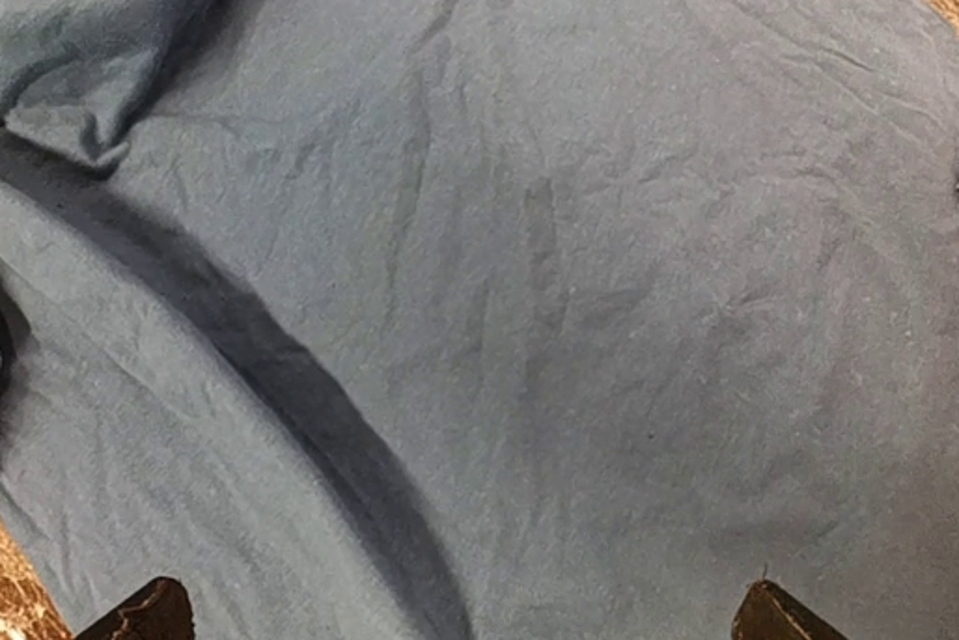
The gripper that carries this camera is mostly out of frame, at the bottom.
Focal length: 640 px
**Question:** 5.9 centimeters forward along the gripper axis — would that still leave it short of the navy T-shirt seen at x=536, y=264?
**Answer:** Yes.

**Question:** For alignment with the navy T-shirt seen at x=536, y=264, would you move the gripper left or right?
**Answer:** Right.

